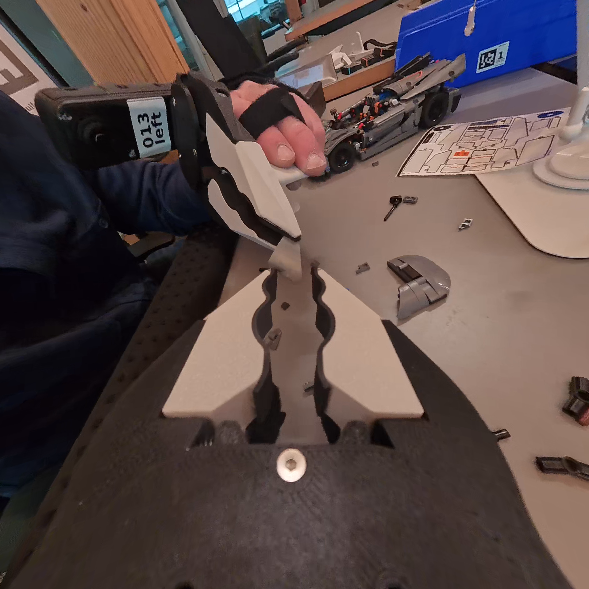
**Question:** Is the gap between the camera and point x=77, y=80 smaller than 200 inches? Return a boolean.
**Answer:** True

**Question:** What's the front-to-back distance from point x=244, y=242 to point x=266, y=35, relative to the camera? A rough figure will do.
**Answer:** 159 inches.

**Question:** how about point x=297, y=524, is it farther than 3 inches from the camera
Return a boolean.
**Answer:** False

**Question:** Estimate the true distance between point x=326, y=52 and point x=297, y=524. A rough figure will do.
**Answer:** 57 inches.

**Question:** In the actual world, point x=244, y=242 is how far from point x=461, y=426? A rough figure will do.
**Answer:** 14 inches.

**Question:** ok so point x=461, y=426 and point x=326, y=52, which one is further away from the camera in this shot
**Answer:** Point x=326, y=52.

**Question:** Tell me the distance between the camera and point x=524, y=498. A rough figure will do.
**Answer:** 5 inches.

